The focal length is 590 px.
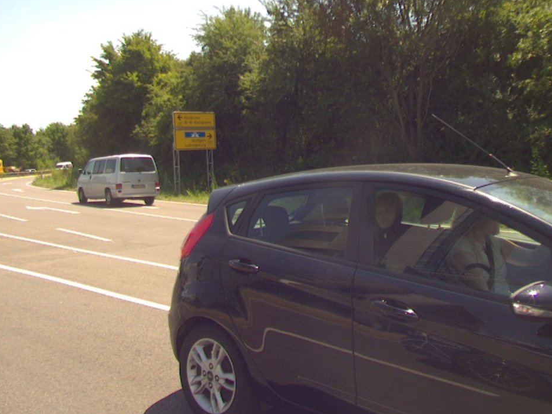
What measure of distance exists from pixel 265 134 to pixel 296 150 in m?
2.08

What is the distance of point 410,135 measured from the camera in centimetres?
2326

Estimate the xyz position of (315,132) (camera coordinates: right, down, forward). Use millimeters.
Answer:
(1942, -3572, 28616)

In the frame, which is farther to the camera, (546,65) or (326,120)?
(326,120)

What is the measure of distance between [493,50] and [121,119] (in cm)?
3231

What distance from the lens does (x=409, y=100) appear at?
2338 cm

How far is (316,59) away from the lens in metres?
25.7

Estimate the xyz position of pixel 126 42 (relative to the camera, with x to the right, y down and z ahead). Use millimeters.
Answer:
(-10770, -11558, 41714)

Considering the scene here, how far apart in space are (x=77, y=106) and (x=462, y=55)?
52.6m

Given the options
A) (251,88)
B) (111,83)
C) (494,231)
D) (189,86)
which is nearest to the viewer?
(494,231)

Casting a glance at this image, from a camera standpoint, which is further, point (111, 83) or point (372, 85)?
point (111, 83)

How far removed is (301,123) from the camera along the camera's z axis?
28.0 metres

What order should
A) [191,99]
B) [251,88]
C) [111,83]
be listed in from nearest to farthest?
[251,88], [191,99], [111,83]

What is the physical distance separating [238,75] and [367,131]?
20.7 feet

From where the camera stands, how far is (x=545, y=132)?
18.4 m

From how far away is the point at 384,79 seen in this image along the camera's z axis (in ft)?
79.7

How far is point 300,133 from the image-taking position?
1105 inches

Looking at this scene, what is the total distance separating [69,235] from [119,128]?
38295mm

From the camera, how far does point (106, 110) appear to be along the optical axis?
45.0 metres

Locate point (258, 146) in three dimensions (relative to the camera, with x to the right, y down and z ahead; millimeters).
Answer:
(-928, -3089, 30887)

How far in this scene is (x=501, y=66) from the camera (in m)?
21.7

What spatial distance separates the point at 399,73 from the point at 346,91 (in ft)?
10.6

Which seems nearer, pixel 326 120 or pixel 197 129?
pixel 326 120
